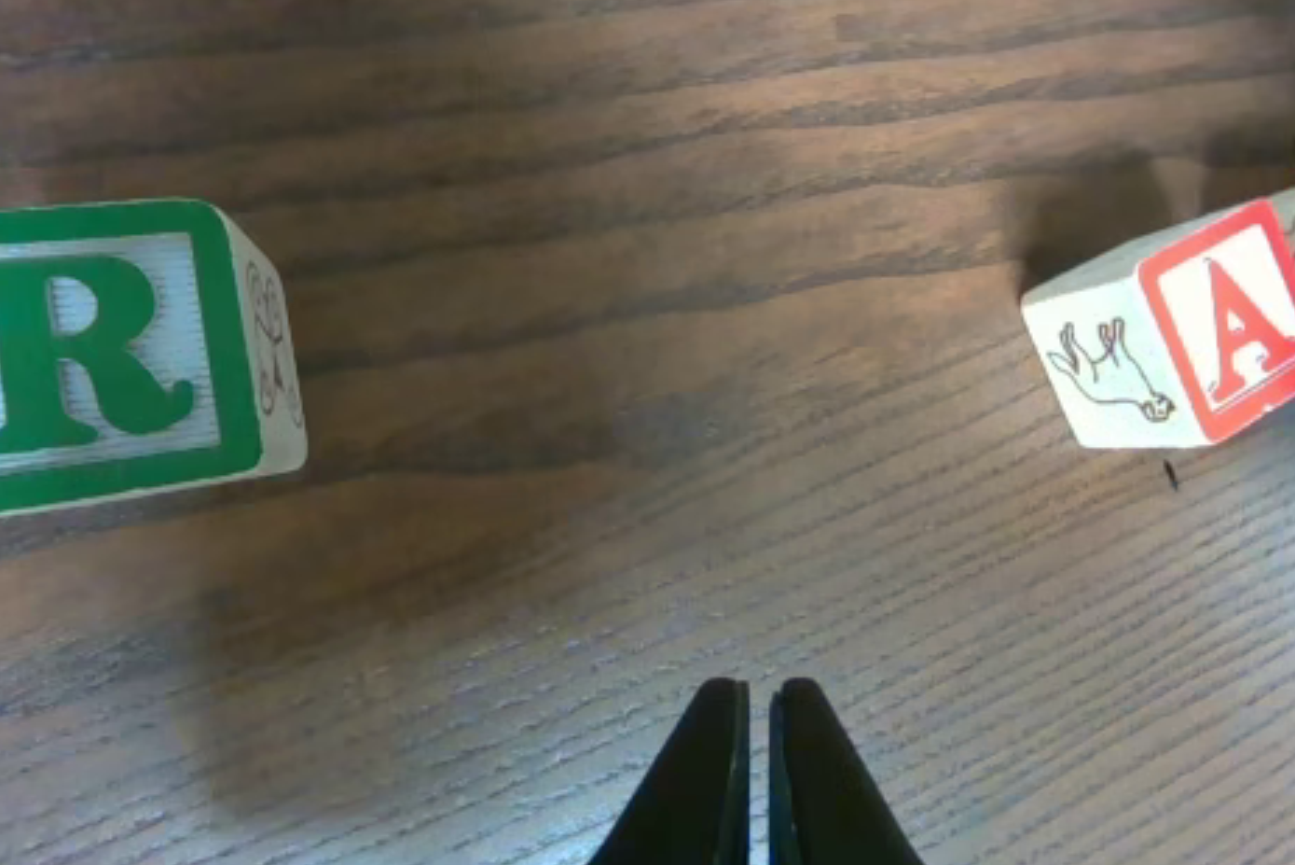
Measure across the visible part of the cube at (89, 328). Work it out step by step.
Real size ≈ 3.0 cm
Endpoints: (71, 208), (116, 495)
Size in pixels = √((116 - 71)² + (495 - 208)²) = 291 px
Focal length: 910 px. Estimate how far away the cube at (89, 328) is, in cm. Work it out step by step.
Depth = focal length × real size / size in pixels = 910 × 3.0 / 291 = 9.4 cm
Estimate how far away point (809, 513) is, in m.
0.147
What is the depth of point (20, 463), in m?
0.089
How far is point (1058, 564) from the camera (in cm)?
16.1
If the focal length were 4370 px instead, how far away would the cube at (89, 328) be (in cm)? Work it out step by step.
Depth = focal length × real size / size in pixels = 4370 × 3.0 / 291 = 45.1 cm
